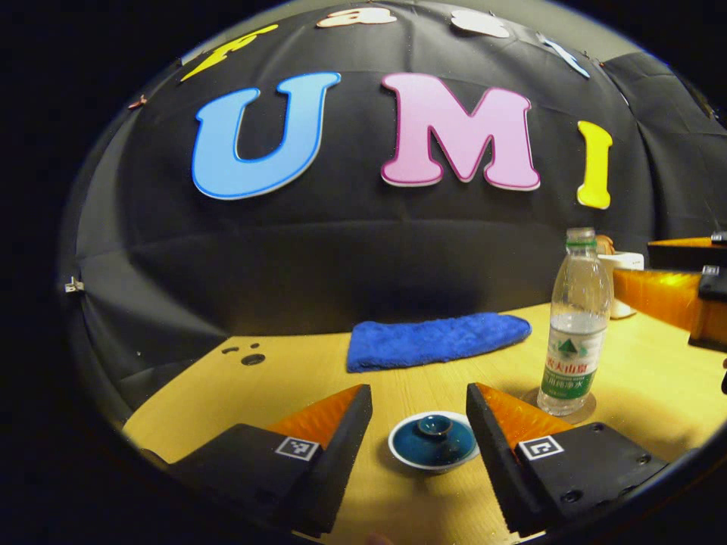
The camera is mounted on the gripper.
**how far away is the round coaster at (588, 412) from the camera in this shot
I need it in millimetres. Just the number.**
125

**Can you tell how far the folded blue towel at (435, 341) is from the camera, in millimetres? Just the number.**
406

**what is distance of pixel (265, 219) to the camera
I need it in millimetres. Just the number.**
406

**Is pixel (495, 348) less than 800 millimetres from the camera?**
yes

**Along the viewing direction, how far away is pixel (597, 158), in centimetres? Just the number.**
33.2

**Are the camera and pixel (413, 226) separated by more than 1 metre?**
no

